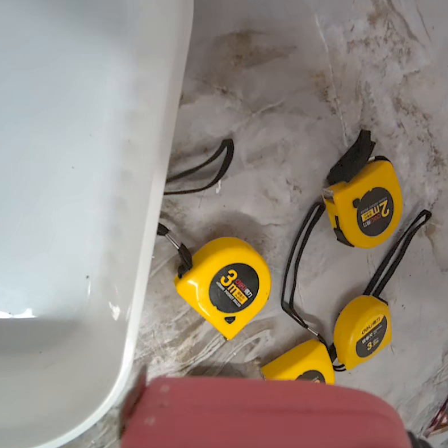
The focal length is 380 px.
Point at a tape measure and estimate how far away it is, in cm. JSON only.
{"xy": [361, 194], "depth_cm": 28.0}
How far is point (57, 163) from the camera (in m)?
0.207
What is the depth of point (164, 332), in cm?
27.0
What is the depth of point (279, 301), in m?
0.307
